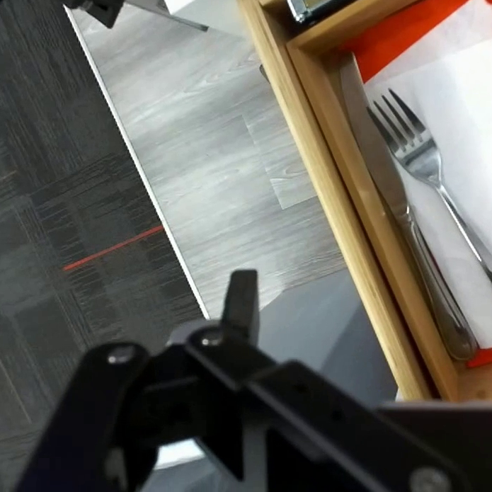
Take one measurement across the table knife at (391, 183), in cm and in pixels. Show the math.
Physical size ≈ 22.3 cm
Edges: (340, 64), (466, 359)
Size in pixels = √((466 - 340)² + (359 - 64)²) = 321 px
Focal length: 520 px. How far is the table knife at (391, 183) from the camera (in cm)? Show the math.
Distance = focal length · physical size / size in pixels = 520 · 22.3 / 321 = 36.1 cm
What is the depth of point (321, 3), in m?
0.292
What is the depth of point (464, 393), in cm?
34.4
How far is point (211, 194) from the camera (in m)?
1.211
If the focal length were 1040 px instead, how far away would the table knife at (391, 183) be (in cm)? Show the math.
Distance = focal length · physical size / size in pixels = 1040 · 22.3 / 321 = 72.2 cm
